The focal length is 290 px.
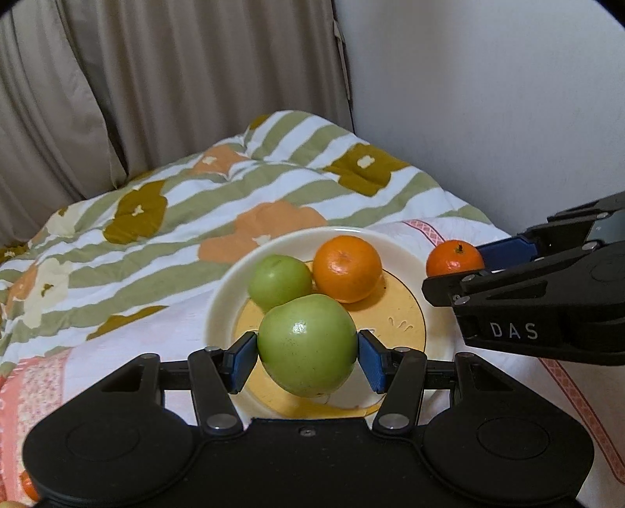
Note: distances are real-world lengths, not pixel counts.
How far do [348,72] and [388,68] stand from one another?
0.289 m

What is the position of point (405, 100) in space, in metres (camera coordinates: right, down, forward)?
(0.350, -0.616, 0.877)

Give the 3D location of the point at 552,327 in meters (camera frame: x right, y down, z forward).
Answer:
(0.069, 0.016, 0.060)

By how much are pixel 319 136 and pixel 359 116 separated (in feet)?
1.505

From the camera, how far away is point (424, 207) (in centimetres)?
56.4

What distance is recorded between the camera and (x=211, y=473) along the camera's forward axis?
1.76 inches

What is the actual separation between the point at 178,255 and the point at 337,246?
0.501 meters

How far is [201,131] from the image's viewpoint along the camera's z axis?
1094 mm

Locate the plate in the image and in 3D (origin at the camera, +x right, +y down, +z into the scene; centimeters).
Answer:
[218,297], at (-7.7, 2.2, 24.5)

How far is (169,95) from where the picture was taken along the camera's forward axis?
0.925 m

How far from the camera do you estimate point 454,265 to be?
0.159 m

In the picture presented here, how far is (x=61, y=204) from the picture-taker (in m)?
0.913

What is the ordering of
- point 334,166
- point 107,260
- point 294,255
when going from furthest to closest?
point 334,166 > point 107,260 > point 294,255

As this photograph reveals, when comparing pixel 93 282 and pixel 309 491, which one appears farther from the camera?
pixel 93 282

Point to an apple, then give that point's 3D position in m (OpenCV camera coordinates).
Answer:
(308, 344), at (0.000, 0.032, 0.126)

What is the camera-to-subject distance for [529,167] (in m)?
0.553

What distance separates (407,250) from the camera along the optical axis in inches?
10.02

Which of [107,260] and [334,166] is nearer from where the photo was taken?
[107,260]

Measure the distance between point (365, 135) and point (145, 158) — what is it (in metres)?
0.984
